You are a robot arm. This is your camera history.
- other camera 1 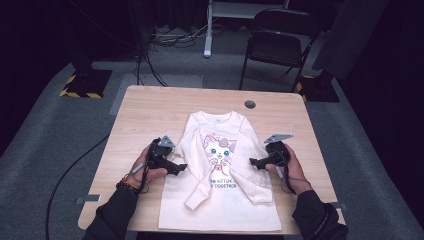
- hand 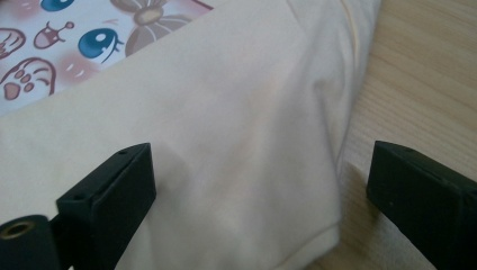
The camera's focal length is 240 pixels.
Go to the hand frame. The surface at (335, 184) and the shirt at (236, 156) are 4.3 cm apart.
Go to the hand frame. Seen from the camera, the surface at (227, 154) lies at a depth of 10.8 cm.
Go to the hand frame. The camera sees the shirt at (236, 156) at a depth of 10.8 cm.
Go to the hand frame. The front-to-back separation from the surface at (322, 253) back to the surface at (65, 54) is 4.1 cm.
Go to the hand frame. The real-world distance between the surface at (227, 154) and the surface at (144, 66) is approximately 6.6 cm.
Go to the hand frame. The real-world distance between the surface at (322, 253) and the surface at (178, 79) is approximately 10.0 cm.
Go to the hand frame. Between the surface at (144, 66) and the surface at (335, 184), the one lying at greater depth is the surface at (144, 66).
